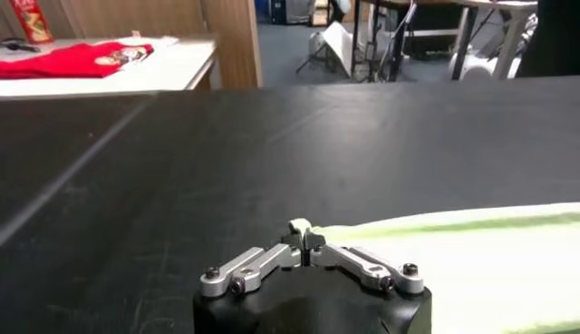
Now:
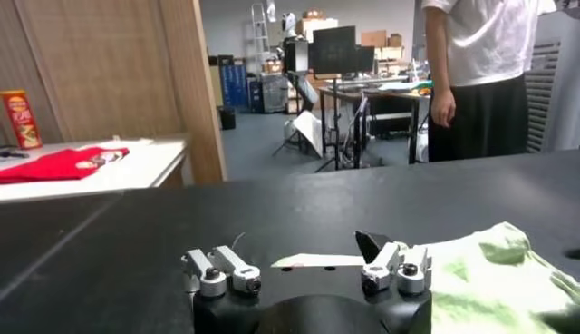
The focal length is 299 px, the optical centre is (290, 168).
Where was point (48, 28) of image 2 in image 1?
out of view
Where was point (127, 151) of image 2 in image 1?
[151, 48]
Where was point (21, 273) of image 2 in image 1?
[51, 182]
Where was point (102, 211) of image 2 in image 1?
[136, 114]
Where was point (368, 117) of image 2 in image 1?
[405, 33]
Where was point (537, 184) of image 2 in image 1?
out of view
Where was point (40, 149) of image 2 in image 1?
[51, 43]
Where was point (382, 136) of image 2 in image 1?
[418, 56]
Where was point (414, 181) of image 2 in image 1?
[528, 97]
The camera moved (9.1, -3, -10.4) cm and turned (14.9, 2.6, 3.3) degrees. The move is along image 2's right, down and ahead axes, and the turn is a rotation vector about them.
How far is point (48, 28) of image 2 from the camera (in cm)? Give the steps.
In image 1: out of view, so can't triangulate
Estimated depth ≈ 113.0 cm
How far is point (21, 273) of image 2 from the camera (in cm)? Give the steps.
In image 1: (51, 182)
Lens distortion: small
Without the rotation = (51, 182) rotated by (-14.9, -2.6, -3.3) degrees = (17, 281)
Shift in y = 281 - 273 = 8 px, too small to triangulate
Estimated depth ≈ 38.1 cm
